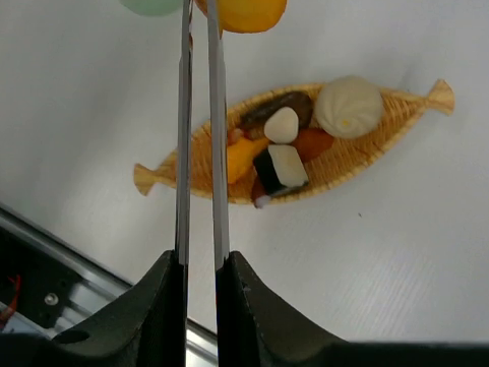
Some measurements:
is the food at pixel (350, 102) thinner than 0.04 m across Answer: No.
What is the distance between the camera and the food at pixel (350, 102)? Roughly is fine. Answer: 34 cm.
